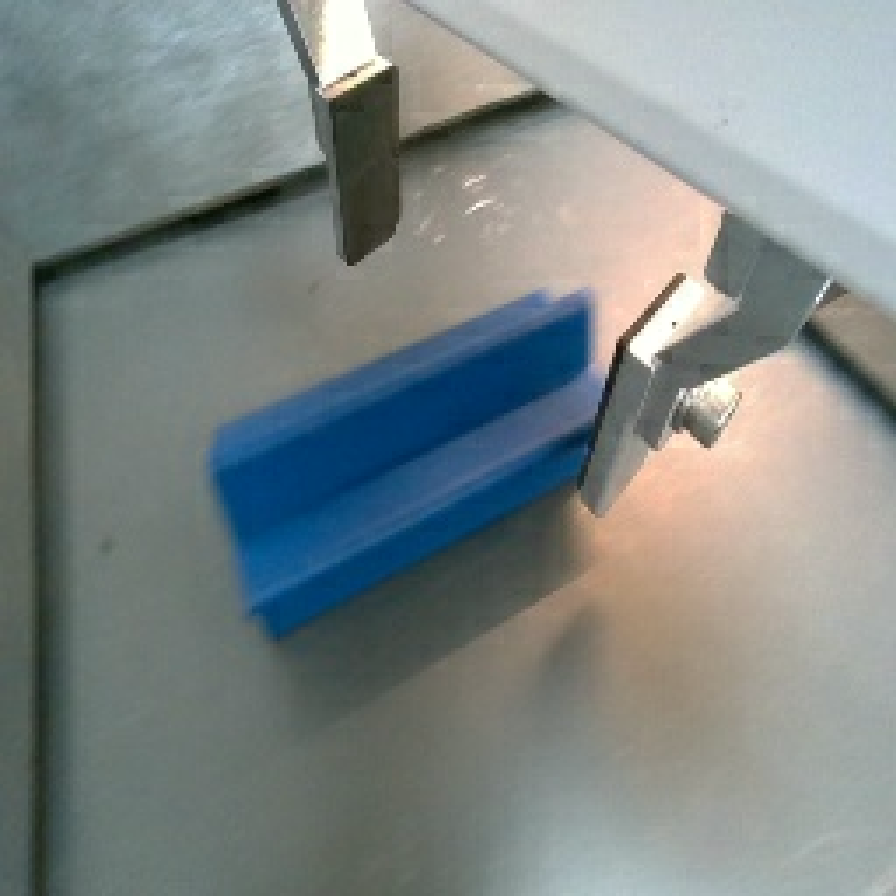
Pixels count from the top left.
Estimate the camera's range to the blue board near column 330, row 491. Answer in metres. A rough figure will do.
Approximately 0.13 metres
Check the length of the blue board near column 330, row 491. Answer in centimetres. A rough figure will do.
Approximately 10 centimetres
